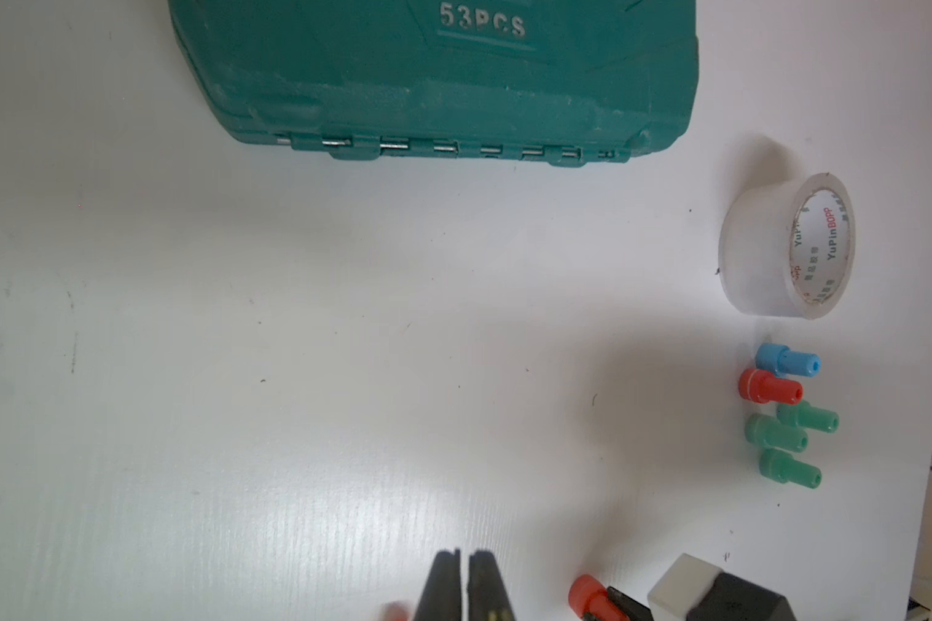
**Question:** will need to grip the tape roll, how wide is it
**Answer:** 0.107 m

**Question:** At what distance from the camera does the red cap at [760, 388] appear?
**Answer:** 0.335 m

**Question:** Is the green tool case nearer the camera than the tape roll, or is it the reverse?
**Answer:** The green tool case

